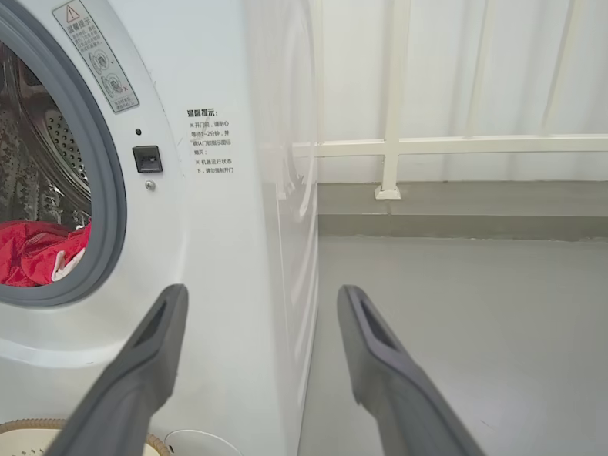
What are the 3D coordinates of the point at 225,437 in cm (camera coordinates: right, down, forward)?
(-9.5, 25.6, 43.1)

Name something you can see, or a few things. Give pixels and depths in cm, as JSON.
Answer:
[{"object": "machine", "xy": [220, 266], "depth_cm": 32.0}, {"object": "white railing", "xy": [490, 145], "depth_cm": 121.9}]

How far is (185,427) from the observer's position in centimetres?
43.3

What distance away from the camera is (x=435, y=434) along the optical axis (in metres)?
0.066

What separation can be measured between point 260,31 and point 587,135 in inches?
48.55

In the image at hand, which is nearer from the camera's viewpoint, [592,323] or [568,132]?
[592,323]

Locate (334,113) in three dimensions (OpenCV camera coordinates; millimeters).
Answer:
(91, -364, 1270)

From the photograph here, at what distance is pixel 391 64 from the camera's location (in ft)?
3.740

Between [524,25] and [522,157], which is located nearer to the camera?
[524,25]

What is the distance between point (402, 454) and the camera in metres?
0.067

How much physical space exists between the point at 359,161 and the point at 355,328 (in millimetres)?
1280

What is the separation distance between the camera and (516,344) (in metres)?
0.769

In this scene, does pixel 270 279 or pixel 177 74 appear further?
pixel 270 279

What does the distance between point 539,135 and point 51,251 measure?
4.236ft

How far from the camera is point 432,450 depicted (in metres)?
0.063

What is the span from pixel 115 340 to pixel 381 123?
107.1 centimetres

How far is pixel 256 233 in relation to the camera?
30.3 cm

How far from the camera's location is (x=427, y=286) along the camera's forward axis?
37.52 inches
